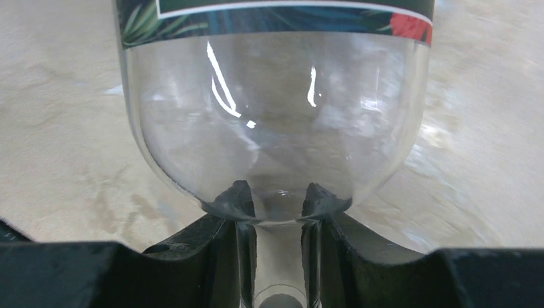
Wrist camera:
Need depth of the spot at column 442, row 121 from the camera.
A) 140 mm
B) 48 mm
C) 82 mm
A) 140 mm

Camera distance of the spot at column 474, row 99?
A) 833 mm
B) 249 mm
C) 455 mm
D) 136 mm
D) 136 mm

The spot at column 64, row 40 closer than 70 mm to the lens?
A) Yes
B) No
B) No

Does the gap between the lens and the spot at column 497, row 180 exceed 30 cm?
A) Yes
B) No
B) No

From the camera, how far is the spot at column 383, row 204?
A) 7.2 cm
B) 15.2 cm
B) 15.2 cm

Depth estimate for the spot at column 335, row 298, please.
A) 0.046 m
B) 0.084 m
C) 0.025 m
B) 0.084 m

